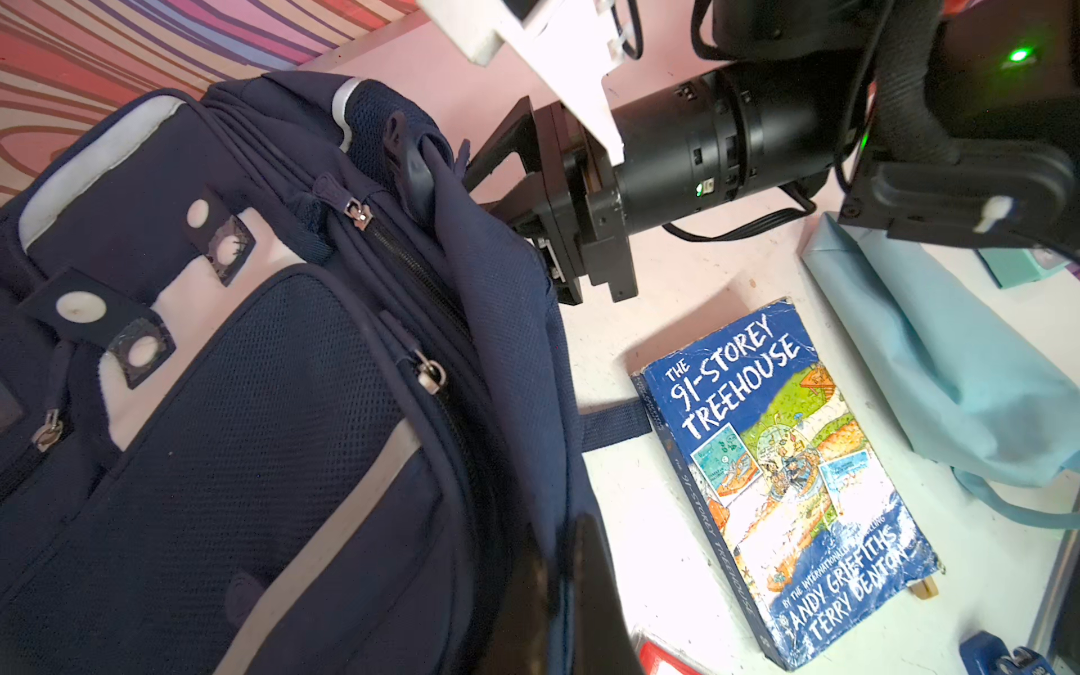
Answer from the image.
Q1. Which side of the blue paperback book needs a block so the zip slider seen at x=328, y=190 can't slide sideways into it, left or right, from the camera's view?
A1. left

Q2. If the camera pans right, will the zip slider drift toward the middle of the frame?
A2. no

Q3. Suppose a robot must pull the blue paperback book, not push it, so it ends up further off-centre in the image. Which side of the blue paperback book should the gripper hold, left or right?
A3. right

